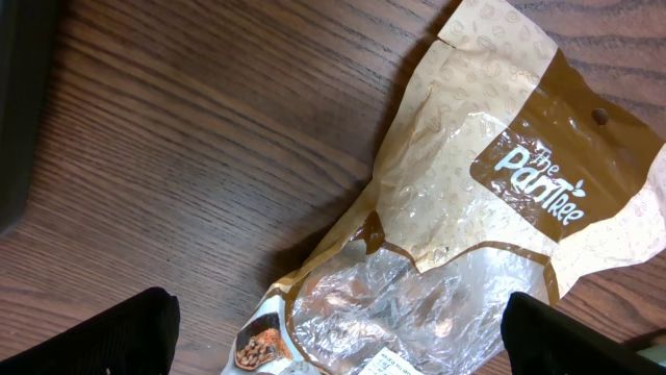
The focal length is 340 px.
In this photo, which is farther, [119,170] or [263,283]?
[263,283]

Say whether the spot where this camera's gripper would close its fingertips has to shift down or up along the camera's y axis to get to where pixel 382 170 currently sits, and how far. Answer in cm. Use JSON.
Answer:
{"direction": "up", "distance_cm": 4.2}

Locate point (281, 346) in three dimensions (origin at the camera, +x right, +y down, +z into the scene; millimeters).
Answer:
(-29, 88, 187)

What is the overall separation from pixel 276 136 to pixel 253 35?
4.6 cm

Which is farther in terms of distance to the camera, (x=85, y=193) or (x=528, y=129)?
(x=85, y=193)

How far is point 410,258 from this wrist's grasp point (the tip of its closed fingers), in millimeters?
72

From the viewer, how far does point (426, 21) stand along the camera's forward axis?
14.4 cm

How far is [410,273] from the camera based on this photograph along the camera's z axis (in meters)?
0.161

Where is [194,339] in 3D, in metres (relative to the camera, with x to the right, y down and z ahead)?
(-0.093, 0.100, 0.222)

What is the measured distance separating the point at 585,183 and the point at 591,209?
0.052ft

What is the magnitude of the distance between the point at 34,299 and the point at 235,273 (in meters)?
0.130

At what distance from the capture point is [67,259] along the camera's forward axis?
196 millimetres

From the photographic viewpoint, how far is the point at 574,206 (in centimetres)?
14.7

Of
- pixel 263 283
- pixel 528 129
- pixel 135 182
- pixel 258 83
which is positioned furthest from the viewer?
pixel 263 283

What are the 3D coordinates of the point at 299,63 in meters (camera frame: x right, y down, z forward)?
(-0.016, -0.056, 0.152)

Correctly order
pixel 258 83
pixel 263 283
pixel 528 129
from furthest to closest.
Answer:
pixel 263 283, pixel 258 83, pixel 528 129

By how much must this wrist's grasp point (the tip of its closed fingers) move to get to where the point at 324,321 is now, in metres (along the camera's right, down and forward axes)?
(-0.004, 0.037, 0.085)

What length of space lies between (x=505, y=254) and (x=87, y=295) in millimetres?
241

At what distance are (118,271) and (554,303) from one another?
0.808 feet

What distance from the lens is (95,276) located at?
201 mm

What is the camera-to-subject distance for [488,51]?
133 mm

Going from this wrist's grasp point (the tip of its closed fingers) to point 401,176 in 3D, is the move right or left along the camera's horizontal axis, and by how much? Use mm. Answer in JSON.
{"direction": "right", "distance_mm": 29}

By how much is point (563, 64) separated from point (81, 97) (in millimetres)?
214

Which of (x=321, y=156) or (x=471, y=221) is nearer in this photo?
(x=471, y=221)

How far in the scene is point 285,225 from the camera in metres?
0.186

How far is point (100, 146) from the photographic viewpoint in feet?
0.548

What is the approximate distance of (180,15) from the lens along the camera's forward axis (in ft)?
0.470
